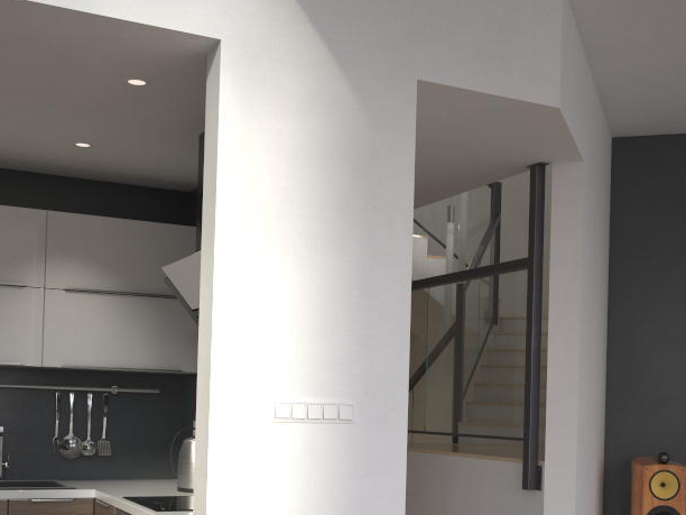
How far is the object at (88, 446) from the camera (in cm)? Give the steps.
Edges: (71, 390), (71, 459)
True size ≈ 37.6 cm
Size in the image = 459 − 390 = 69 px
Focal length ≈ 990 px
Distance = focal length × true size ÷ size in the image = 990 × 37.6 ÷ 69 = 539.5 cm
